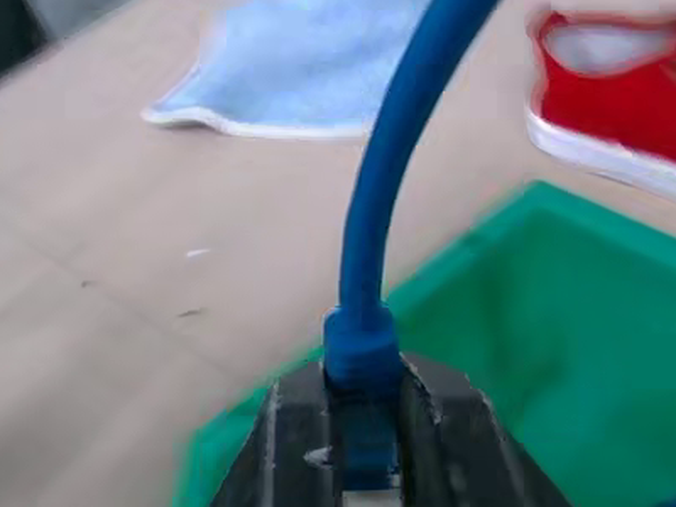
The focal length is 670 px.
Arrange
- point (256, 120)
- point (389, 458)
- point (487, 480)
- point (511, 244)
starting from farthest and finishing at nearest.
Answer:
point (256, 120) > point (511, 244) > point (389, 458) > point (487, 480)

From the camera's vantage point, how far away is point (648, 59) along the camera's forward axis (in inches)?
14.38

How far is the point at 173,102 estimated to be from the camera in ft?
1.725

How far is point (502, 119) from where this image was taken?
1.321ft

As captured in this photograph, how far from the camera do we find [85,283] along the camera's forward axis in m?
0.391

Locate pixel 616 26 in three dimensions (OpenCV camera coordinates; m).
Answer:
(0.162, -0.132, 0.408)

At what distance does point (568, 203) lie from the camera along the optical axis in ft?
0.854

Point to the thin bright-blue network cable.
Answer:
[418, 103]

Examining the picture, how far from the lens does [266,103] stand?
1.546ft

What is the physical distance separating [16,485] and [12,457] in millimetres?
18

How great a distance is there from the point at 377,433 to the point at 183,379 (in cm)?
23.5

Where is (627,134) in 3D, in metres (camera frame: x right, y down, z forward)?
(0.141, -0.058, 0.338)

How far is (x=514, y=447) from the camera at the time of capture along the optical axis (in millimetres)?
71

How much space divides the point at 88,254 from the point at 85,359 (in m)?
0.094

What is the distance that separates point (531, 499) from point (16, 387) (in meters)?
0.333

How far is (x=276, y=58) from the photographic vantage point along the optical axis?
1.622 feet

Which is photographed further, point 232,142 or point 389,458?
point 232,142
